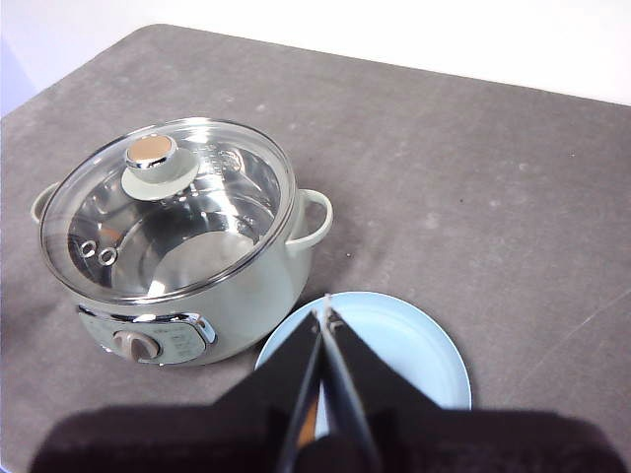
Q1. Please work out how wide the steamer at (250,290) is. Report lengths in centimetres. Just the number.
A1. 24.2

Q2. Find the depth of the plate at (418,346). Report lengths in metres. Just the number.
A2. 0.445

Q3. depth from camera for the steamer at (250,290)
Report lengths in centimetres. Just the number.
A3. 39.8

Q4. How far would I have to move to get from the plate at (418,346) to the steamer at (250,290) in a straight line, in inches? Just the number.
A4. 7.0

